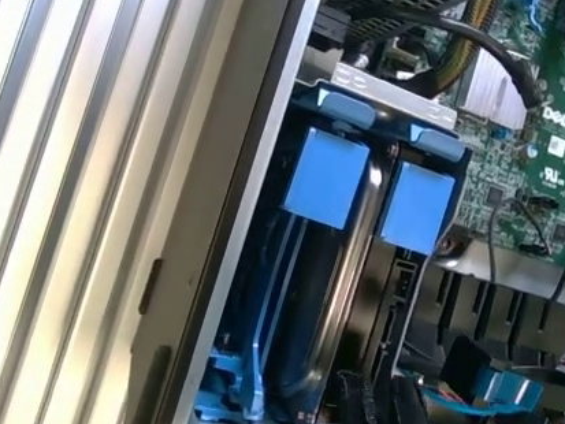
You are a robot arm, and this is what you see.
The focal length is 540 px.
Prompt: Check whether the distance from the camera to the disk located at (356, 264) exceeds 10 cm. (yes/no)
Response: Yes

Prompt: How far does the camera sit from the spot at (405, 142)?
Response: 17.1 cm

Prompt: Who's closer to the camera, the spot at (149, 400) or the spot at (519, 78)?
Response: The spot at (149, 400)

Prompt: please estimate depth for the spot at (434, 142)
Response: 16.2 cm

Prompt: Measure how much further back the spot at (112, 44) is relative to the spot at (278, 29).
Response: 15.2 cm

